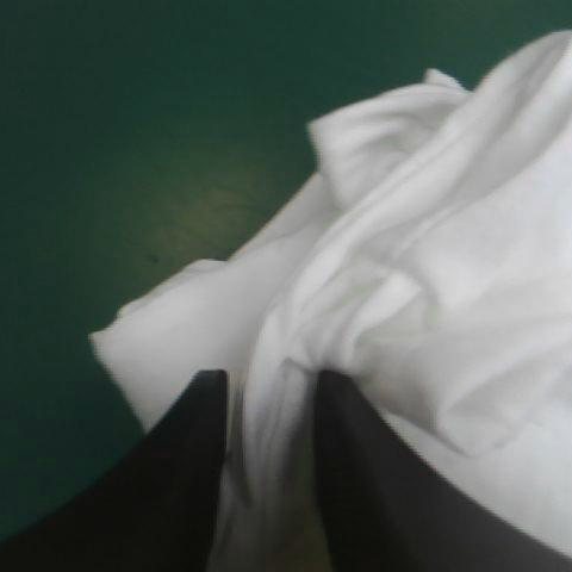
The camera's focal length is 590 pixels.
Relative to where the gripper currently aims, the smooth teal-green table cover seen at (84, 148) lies 0.06m left and 0.04m up.
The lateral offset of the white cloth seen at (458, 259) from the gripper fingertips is 0.04m right.
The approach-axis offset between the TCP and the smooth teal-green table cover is 0.07m.
